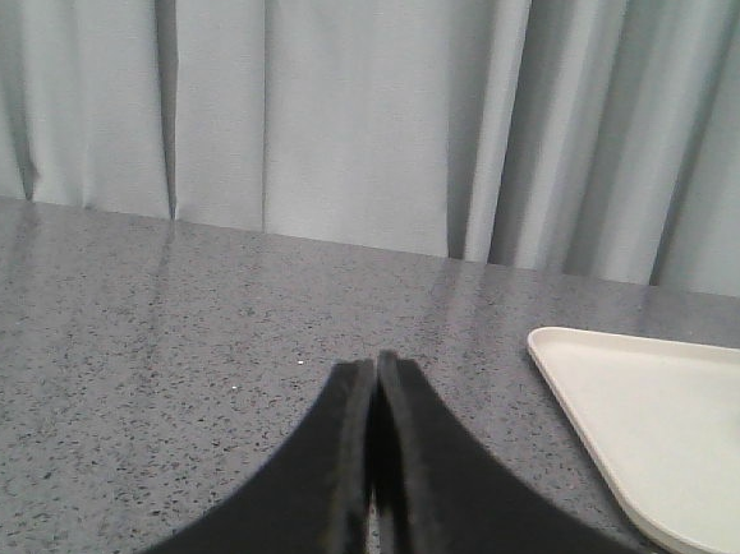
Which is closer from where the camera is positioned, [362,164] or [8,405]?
[8,405]

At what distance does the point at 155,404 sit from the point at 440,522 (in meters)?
0.273

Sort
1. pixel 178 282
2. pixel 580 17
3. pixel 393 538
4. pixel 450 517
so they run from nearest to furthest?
pixel 450 517 → pixel 393 538 → pixel 178 282 → pixel 580 17

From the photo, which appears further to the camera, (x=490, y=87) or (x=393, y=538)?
(x=490, y=87)

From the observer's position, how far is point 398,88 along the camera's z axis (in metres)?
0.589

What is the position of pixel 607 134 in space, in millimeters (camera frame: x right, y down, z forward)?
(246, -148, 646)

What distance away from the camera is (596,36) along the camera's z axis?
1.941ft

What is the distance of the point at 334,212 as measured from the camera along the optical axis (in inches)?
25.00

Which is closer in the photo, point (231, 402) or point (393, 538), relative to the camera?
point (393, 538)

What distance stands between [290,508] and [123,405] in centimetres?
26.5

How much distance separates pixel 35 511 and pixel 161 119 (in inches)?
17.43

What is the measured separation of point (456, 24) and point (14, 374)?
18.63 inches

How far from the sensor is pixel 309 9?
58.6cm

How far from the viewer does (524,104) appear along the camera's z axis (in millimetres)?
631

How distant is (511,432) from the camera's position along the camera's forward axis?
334 millimetres

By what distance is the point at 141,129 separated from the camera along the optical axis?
1.950 ft

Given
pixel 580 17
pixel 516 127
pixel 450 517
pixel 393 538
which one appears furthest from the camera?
pixel 516 127

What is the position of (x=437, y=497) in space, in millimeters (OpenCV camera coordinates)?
(8, 25, 71)

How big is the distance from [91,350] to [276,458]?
30.8 centimetres

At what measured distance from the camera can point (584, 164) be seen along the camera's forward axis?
25.77 inches

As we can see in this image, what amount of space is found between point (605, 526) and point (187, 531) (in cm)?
25.9

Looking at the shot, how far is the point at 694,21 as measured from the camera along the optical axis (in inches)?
22.75

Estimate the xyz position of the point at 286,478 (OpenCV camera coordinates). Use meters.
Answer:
(-0.010, 0.024, 0.076)
